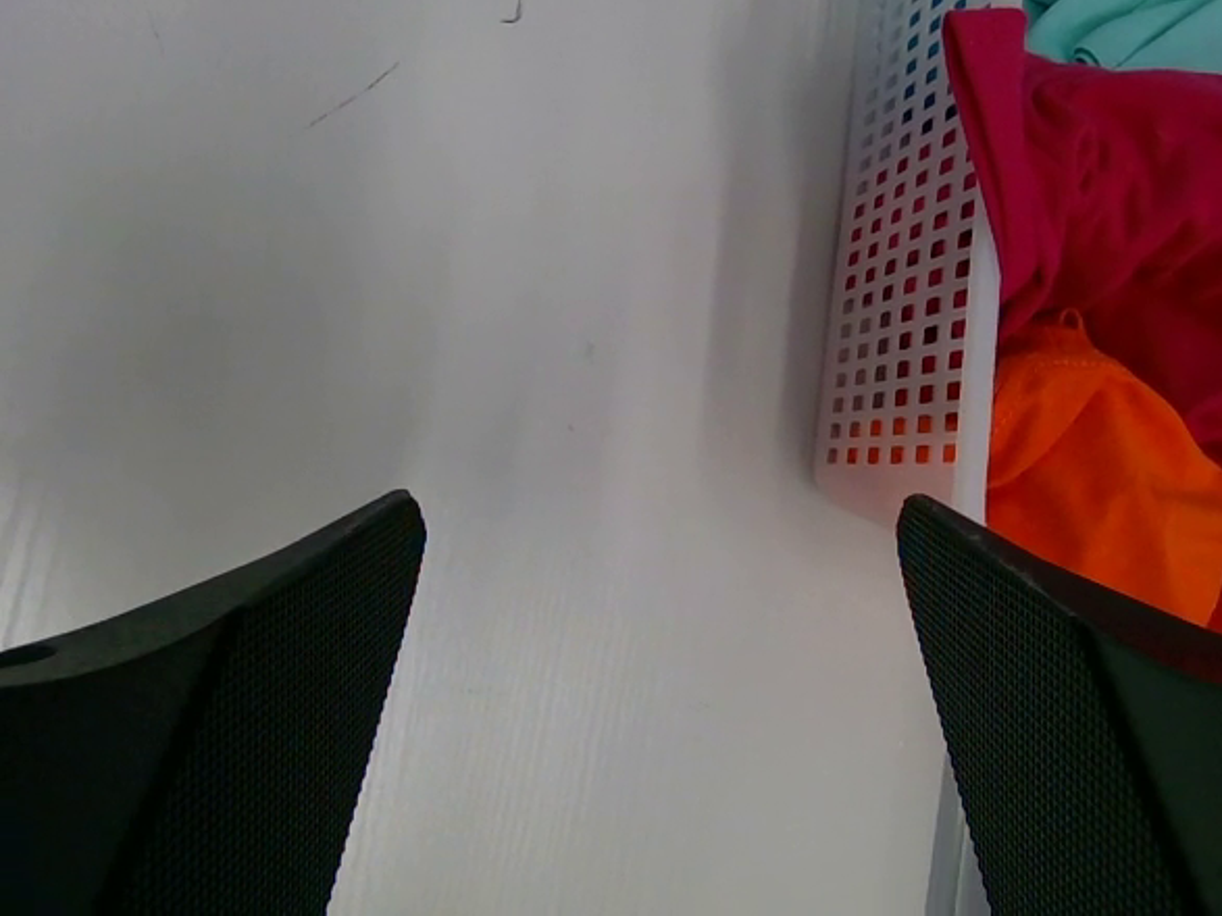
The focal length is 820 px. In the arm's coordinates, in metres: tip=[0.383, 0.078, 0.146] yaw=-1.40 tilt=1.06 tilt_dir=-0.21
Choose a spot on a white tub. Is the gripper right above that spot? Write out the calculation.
White tub: pixel (900, 271)
Going straight down, the gripper lands at: (432, 495)
Offset right in the picture: about 0.156 m
Offset up in the picture: about 0.084 m
Picture right, in the arm's axes = (cos(yaw), sin(yaw)) = (cos(-1.40), sin(-1.40)) = (0.170, -0.985)
Picture up, in the arm's axes = (-sin(yaw), cos(yaw)) = (0.985, 0.170)
Move = offset right * picture right + offset up * picture up = 0.156 * (0.170, -0.985) + 0.084 * (0.985, 0.170) = (0.109, -0.139) m
New position = tip + move = (0.383, 0.078) + (0.109, -0.139) = (0.492, -0.061) m
Distance to move = sqrt(0.109^2 + (-0.139)^2) = 0.177 m
Lined up (within 0.02 m)? 0.177 >= 0.02, so no
